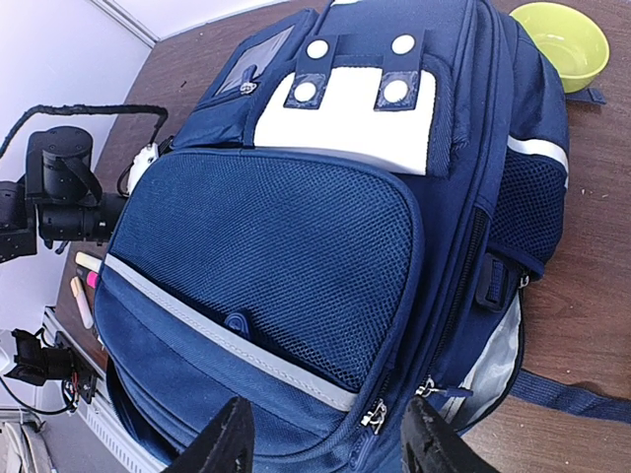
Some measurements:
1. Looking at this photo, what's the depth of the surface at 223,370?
About 6.0 in
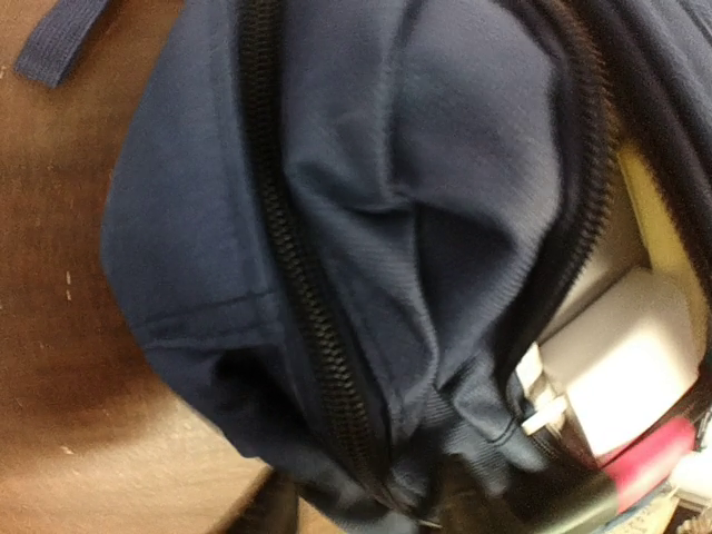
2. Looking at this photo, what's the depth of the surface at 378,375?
About 2.7 in
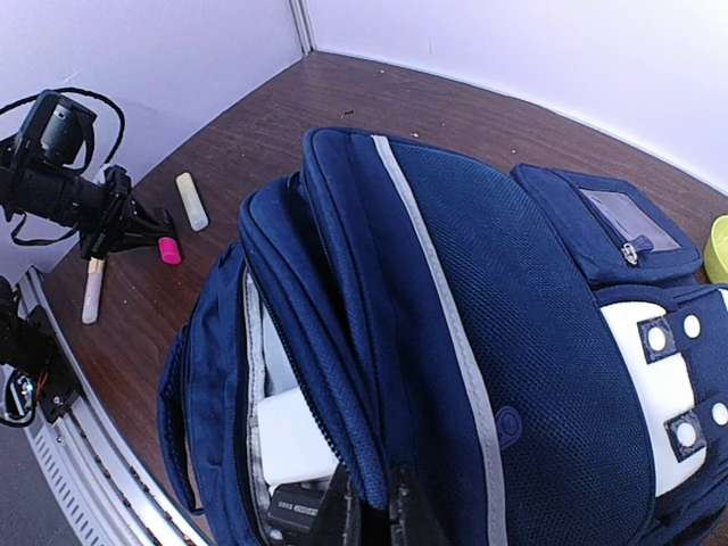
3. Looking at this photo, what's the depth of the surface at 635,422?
About 6.0 in
